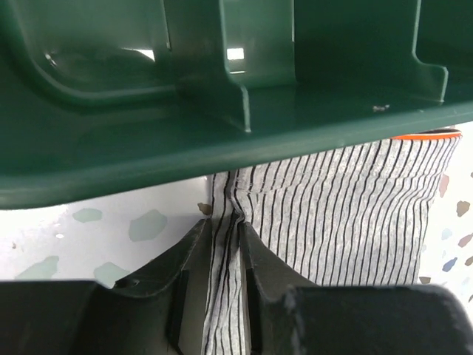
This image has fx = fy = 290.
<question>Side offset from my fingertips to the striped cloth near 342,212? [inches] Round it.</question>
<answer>3 inches to the right.</answer>
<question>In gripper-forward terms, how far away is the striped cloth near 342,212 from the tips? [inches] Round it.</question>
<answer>About 1 inch.</answer>
